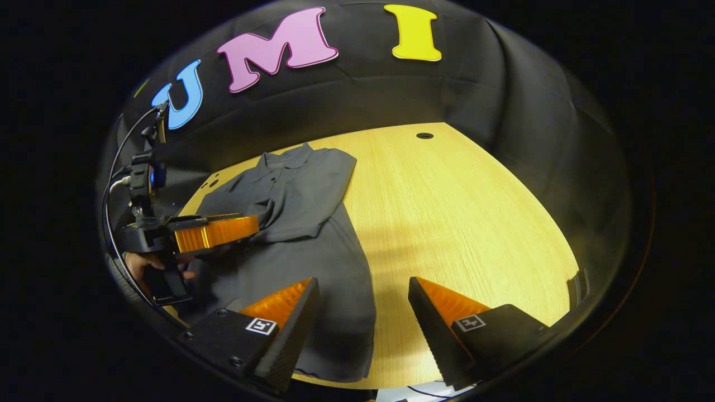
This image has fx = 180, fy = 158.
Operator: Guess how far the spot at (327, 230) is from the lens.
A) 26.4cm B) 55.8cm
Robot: A) 26.4cm
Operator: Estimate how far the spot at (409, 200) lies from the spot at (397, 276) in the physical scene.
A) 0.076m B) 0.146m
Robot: B) 0.146m
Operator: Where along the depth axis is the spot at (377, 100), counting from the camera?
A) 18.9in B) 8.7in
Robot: A) 18.9in
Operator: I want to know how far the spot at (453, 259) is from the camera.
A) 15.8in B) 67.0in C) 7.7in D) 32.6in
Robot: C) 7.7in
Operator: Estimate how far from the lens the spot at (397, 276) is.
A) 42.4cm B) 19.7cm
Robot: B) 19.7cm
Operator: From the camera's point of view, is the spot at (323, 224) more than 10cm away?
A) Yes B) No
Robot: A) Yes
